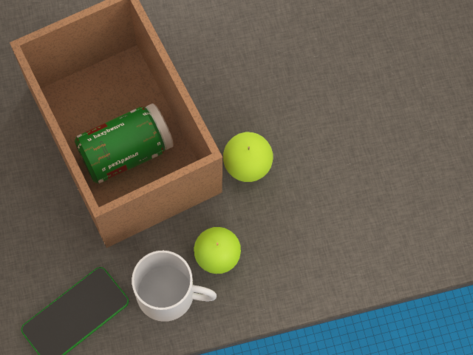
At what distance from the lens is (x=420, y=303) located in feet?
7.565

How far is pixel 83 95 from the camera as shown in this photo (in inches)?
68.33

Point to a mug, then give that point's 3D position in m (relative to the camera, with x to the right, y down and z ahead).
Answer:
(166, 286), at (-0.107, 0.167, 1.639)

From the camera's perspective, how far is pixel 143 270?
1.608 metres

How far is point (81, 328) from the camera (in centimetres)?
161.2

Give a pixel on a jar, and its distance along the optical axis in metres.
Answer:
[124, 143], 1.628 metres

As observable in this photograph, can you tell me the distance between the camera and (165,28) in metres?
1.778

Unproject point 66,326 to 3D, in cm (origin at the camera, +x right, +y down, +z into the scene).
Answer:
(-25.5, 22.4, 161.3)

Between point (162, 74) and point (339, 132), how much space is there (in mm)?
304

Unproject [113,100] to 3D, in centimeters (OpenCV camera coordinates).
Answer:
(-19.9, -12.4, 173.3)

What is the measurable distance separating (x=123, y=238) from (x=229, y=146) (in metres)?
0.218

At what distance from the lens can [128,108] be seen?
173.0 centimetres

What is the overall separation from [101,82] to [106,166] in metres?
0.180

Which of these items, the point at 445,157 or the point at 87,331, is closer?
the point at 87,331

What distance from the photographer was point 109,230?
158.5 cm

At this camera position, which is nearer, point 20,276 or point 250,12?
point 20,276

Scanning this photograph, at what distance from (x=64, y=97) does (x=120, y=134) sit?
6.27 inches

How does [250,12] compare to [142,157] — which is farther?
[250,12]

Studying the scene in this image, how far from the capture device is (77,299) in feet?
5.334
